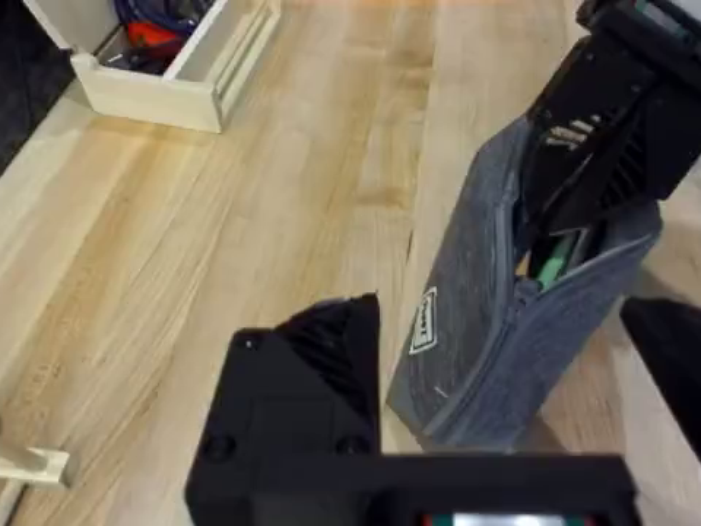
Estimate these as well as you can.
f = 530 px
How much further from the lens than pixel (x=546, y=91) is pixel (x=140, y=60)?
1. 7.9 centimetres
2. 65.9 centimetres
3. 16.0 centimetres
4. 32.5 centimetres
Answer: 3. 16.0 centimetres
What's the depth of pixel (x=567, y=301) in this frame?
1. 10.9 centimetres
2. 41.5 centimetres
3. 26.6 centimetres
4. 17.0 centimetres
Answer: 3. 26.6 centimetres
distance camera pixel (x=16, y=333)
1. 34.4 centimetres
2. 51.6 centimetres
Answer: 1. 34.4 centimetres
From this vantage point, how far off is pixel (x=627, y=252)?
1. 27.6 centimetres
2. 53.2 centimetres
Answer: 1. 27.6 centimetres
Give me the range from the camera to pixel (x=412, y=161).
1. 401.9 centimetres
2. 43.6 centimetres
3. 191.6 centimetres
4. 91.3 centimetres
Answer: 2. 43.6 centimetres
Depth to pixel (x=120, y=266), please.
1. 21.8 centimetres
2. 37.4 centimetres
Answer: 2. 37.4 centimetres
